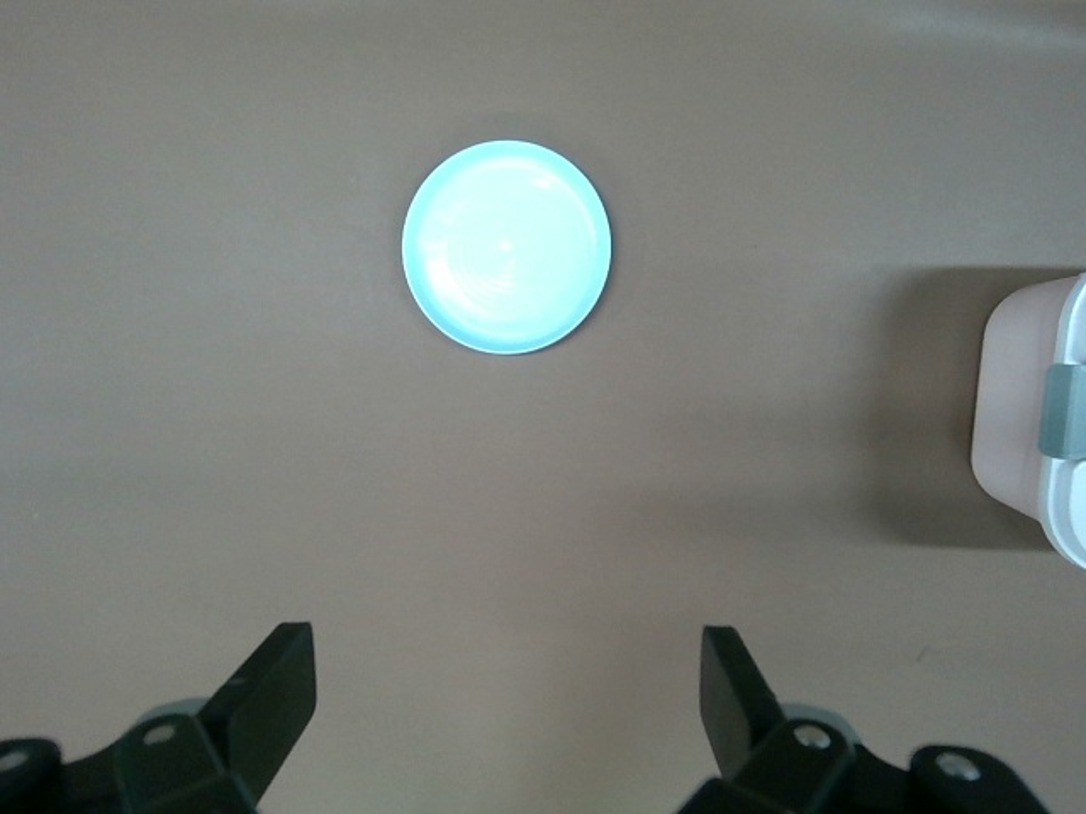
The true width of the blue plate is 7.3 in.
The camera is separated from the blue plate by 23.2 in.
